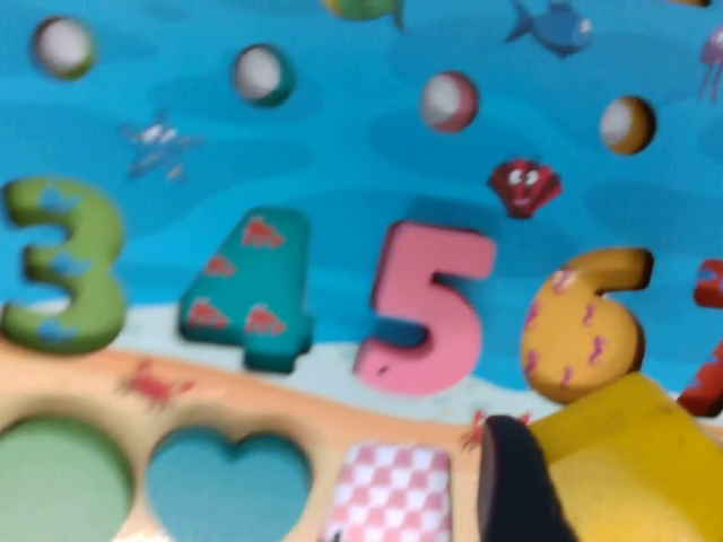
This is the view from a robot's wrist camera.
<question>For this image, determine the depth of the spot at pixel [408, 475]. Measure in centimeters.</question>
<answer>Somewhere near 17.2 cm.</answer>
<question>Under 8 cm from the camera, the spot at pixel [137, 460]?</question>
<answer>no</answer>
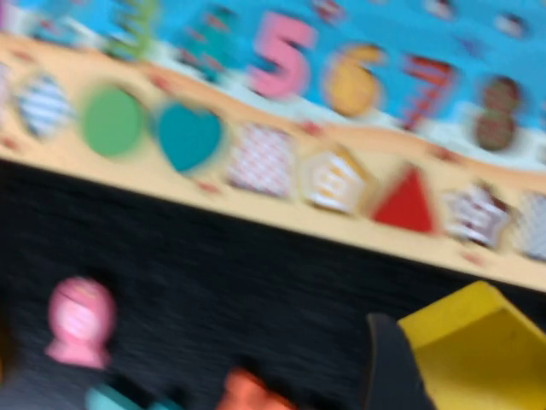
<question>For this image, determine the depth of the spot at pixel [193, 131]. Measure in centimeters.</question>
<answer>Somewhere near 26.0 cm.</answer>
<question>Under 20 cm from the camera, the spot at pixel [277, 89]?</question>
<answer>no</answer>
